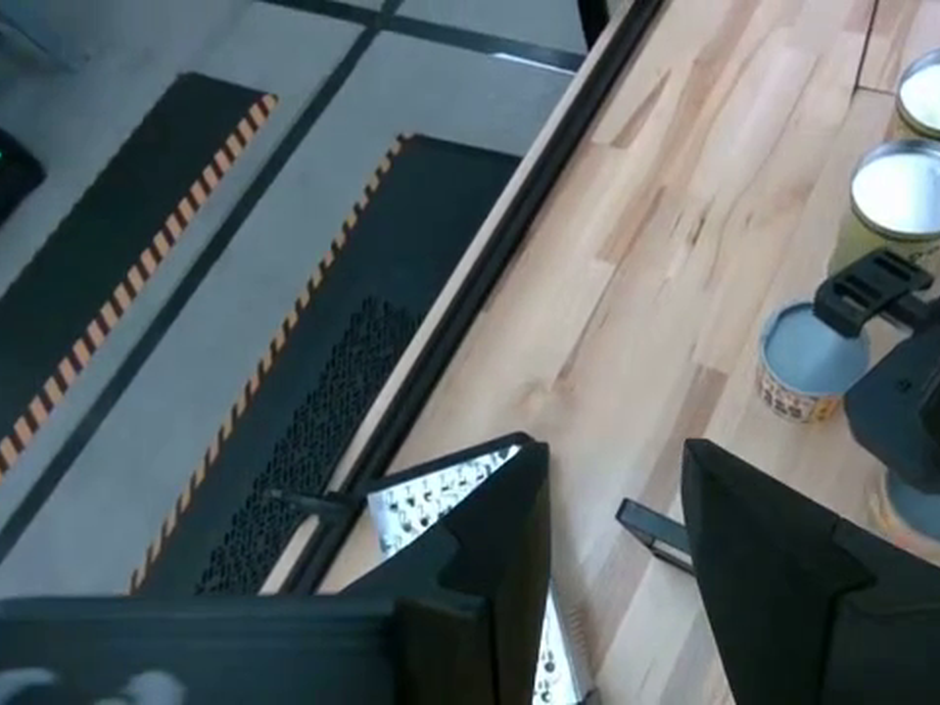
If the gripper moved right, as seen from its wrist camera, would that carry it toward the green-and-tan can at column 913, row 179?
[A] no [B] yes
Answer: [B] yes
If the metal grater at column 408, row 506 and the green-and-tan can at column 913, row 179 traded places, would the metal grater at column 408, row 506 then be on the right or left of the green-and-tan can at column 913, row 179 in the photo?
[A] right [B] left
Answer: [A] right
